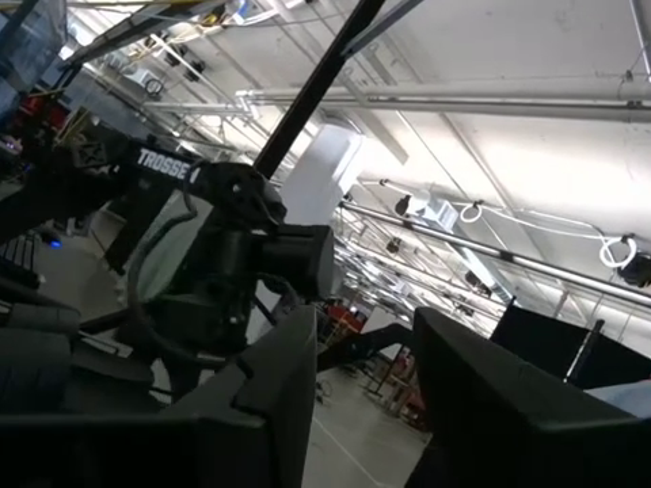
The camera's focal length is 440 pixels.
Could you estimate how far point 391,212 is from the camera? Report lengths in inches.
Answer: 205.3 inches.
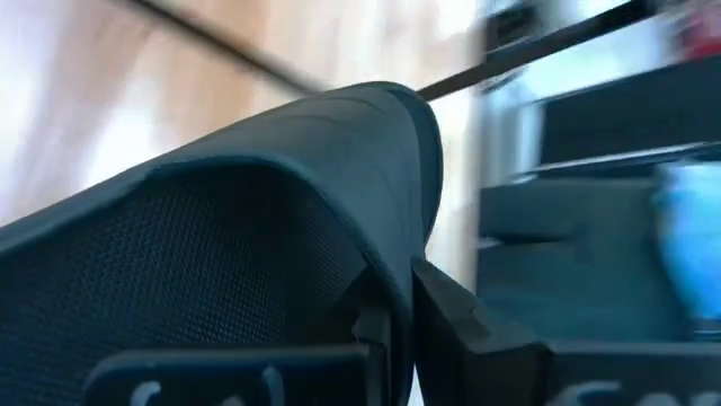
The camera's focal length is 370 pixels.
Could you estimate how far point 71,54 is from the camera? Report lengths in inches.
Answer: 6.0 inches.
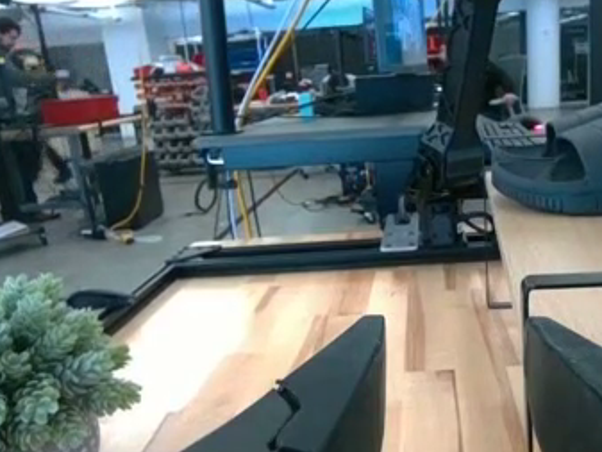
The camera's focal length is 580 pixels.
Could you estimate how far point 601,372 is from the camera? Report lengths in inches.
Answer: 2.9 inches.
